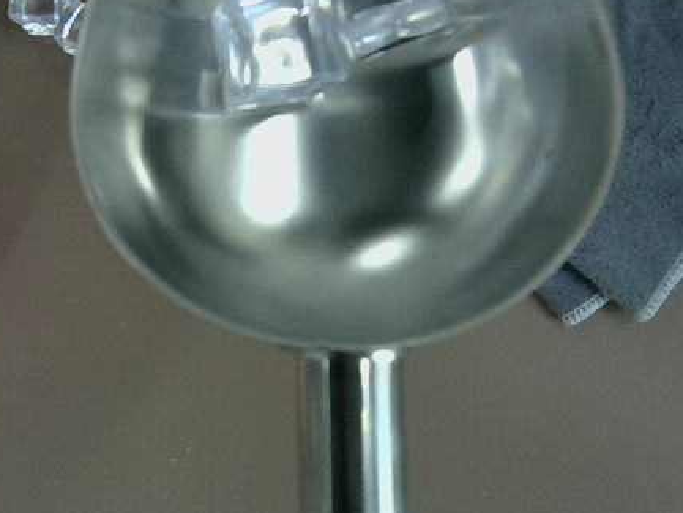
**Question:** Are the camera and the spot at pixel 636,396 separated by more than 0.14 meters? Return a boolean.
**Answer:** true

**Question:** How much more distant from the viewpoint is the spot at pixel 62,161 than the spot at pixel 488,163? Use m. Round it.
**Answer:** Around 0.16 meters deeper.

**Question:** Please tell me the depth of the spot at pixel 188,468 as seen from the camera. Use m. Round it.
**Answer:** Close to 0.32 meters.

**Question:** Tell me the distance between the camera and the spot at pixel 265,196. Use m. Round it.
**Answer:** It's 0.15 meters away.

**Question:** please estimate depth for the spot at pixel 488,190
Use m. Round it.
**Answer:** Around 0.17 meters.

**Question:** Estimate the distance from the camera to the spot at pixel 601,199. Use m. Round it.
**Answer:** 0.29 meters, roughly.

